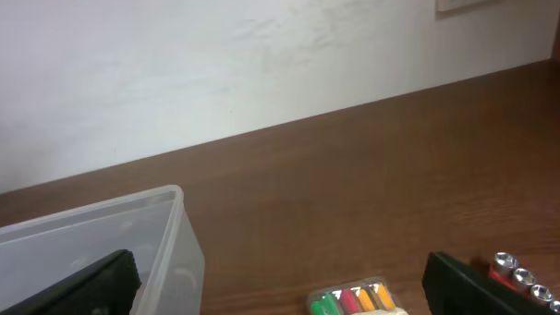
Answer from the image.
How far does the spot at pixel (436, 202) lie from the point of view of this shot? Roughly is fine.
I'd say 0.34 m.

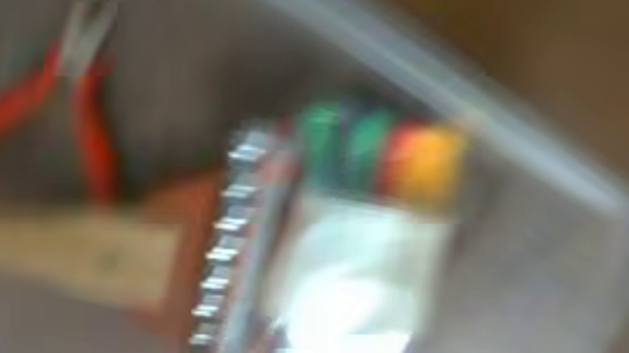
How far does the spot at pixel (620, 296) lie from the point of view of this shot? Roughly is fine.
I'd say 0.35 m.

